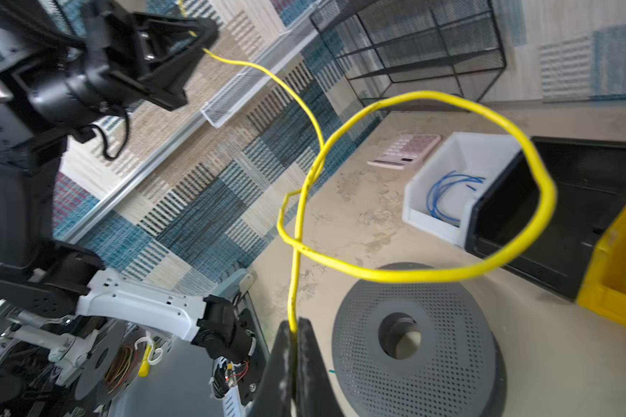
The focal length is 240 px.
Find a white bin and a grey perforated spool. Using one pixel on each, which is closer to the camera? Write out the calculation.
White bin: pixel (477, 154), depth ≈ 44.8 cm
Grey perforated spool: pixel (451, 380), depth ≈ 25.7 cm
Compare the depths: 25.7 < 44.8
Closer: grey perforated spool
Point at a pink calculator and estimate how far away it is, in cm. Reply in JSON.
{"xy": [405, 154], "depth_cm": 60.3}
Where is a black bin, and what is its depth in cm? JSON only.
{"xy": [559, 249], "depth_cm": 32.1}
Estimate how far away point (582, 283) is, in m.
0.256
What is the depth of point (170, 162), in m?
0.685
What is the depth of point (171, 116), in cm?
65.4
